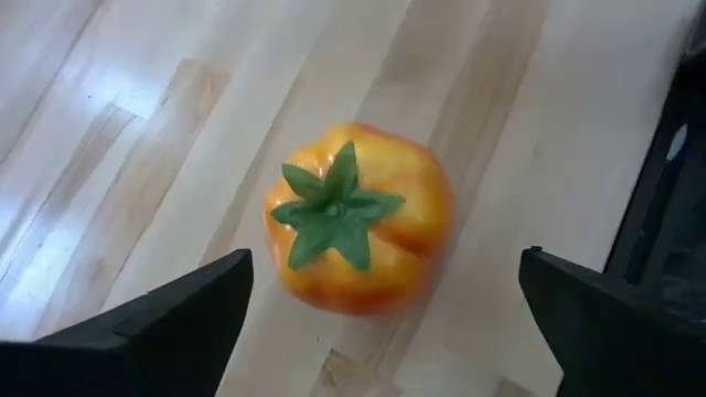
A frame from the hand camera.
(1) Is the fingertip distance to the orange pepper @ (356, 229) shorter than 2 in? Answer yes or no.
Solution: Yes
